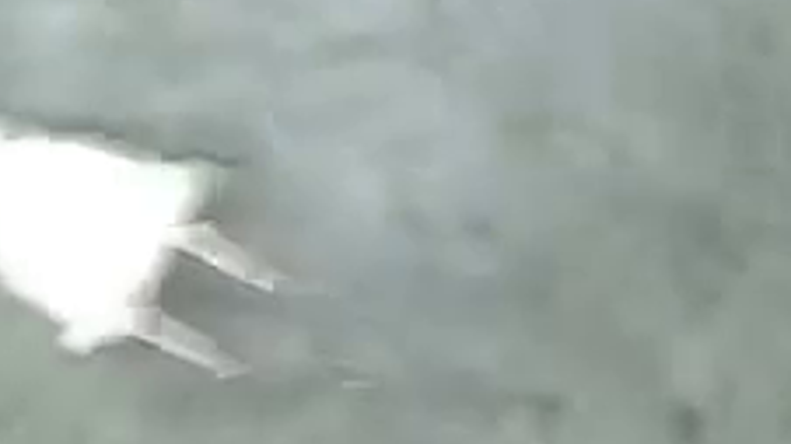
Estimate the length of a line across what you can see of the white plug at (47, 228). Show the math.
Real span ≈ 2.2 cm
Endpoints: (26, 301), (74, 137)
Apparent span = √((74 - 26)² + (301 - 137)²) = 171 px
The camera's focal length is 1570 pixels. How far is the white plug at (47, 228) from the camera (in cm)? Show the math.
Depth = focal length · real span / apparent span = 1570 · 2.2 / 171 = 20.2 cm
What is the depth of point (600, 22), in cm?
19.5
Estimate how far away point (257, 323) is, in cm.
20.2
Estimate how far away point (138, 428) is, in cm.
20.5
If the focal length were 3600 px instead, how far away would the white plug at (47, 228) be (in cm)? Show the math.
Depth = focal length · real span / apparent span = 3600 · 2.2 / 171 = 46.3 cm
